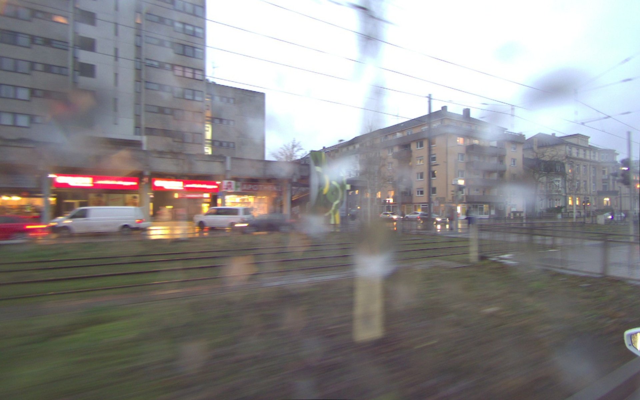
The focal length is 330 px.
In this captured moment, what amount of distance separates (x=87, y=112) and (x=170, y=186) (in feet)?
46.5

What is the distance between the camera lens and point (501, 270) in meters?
7.20

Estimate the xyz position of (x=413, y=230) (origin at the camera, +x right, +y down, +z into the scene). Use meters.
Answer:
(5.54, 1.66, 20.03)

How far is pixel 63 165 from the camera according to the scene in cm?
3152

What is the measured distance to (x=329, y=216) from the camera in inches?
1547

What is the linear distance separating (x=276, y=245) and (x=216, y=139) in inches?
1756

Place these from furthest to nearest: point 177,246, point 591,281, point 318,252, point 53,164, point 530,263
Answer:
1. point 53,164
2. point 177,246
3. point 318,252
4. point 530,263
5. point 591,281

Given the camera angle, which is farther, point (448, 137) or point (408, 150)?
point (408, 150)

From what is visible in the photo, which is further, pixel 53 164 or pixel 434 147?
pixel 434 147

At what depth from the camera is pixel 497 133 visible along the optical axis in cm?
6068

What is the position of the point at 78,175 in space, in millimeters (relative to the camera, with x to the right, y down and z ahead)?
(-20749, -2199, 27930)

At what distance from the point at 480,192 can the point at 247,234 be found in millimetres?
50906

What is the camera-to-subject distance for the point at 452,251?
10.6 m

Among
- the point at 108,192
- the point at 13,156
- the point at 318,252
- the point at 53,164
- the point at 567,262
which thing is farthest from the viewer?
the point at 108,192

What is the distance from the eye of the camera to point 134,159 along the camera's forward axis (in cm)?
2873

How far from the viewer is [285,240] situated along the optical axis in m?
13.6

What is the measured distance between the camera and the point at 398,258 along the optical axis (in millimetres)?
8814

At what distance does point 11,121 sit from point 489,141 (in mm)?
68144

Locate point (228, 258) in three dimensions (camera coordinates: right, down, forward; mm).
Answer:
(-2571, 1478, 8943)

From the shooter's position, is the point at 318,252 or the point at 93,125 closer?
the point at 318,252

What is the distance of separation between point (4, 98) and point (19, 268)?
39.4 meters

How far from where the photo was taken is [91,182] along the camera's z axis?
28.3m

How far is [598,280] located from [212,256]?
9.07 metres
